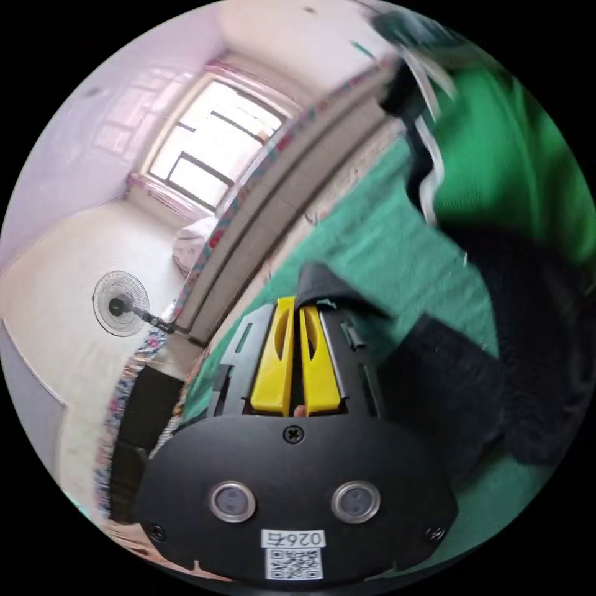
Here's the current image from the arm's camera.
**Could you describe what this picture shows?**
A fisheye view from a black gripper with yellow fingertips holding dark fabric over a green surface, with a person in green nearby and a fan and a bright window in the background.

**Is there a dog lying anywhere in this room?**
No, there isn't.

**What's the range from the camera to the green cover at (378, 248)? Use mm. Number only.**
371

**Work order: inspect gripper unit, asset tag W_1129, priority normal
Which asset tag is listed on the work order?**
W_1129

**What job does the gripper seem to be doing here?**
Handling or folding dark fabric

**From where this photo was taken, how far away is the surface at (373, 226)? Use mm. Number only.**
416

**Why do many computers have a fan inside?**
The fan moves air to carry heat away from parts such as the processor.

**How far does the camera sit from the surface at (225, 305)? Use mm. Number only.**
1950

